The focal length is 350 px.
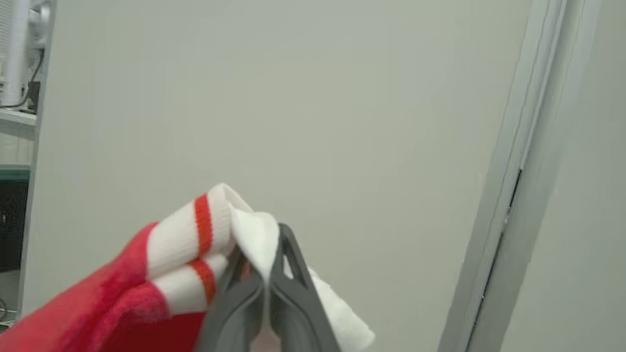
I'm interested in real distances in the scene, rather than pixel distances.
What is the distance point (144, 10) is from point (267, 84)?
1.123ft

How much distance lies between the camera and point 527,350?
451 mm

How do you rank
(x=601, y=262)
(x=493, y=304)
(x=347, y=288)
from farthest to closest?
(x=347, y=288), (x=493, y=304), (x=601, y=262)

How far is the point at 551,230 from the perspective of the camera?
44.7 cm

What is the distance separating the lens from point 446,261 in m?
0.486

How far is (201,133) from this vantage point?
24.89 inches

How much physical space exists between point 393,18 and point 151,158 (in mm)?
498

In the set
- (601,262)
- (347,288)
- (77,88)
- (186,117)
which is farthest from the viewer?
(77,88)

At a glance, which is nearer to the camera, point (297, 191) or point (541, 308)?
point (541, 308)

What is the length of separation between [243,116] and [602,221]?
50.7 cm

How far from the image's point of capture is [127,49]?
707 mm

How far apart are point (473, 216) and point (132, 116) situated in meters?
0.651

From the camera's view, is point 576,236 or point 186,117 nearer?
point 576,236

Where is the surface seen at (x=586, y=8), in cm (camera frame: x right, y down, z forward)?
(29.9, -18.4, 42.8)

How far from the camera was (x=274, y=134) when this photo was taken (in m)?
0.583

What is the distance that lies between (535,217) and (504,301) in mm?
114

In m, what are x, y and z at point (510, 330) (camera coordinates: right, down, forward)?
(0.252, 0.199, 0.461)

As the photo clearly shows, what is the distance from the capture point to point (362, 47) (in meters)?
0.538

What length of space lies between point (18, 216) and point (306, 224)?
57.10 inches

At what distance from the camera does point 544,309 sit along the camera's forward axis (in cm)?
44.9

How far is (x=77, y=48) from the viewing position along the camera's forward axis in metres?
0.767

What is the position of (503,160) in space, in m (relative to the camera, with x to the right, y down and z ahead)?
(0.232, -0.017, 0.463)

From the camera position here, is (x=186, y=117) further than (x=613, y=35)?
Yes
